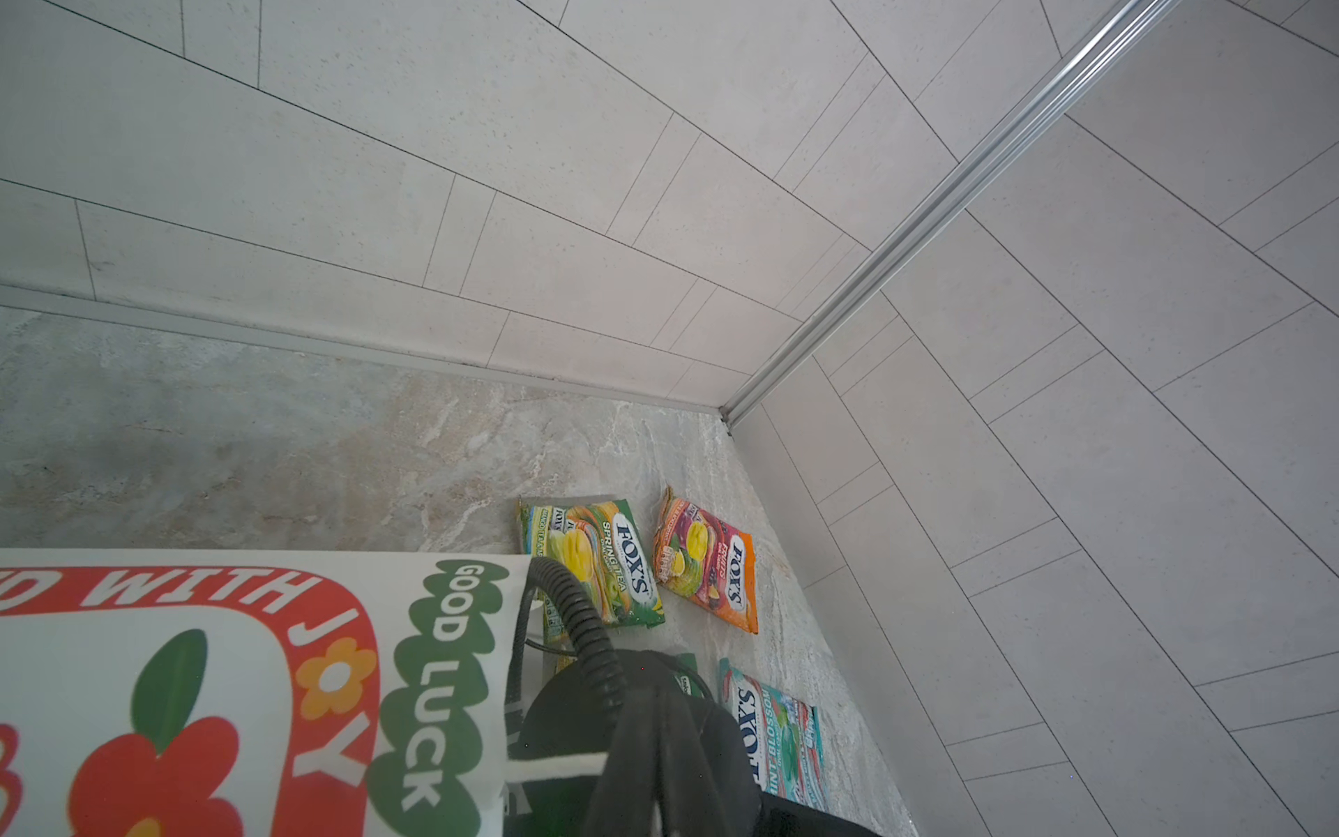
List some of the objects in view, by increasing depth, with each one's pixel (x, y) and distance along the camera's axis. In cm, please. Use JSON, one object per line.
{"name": "green candy bag", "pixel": [598, 540], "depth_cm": 48.6}
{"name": "orange candy bag", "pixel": [701, 558], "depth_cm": 55.6}

